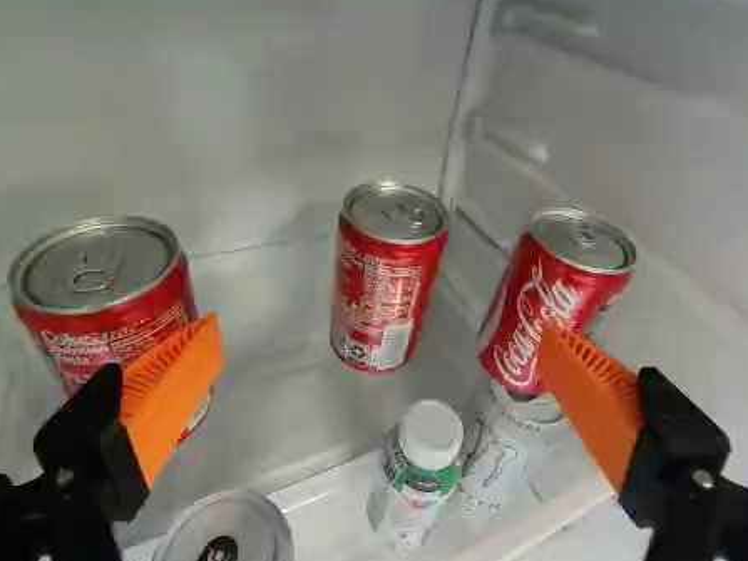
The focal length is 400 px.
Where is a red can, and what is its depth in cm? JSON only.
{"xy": [384, 277], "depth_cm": 18.5}
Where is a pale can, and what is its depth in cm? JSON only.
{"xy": [502, 456], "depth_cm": 27.2}
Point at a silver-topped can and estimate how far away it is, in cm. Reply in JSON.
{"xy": [220, 560], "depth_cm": 17.5}
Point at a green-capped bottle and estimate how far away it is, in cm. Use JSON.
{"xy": [412, 478], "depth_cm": 25.3}
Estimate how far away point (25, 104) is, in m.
0.23
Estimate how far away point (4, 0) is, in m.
0.20
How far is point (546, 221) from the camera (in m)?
0.21
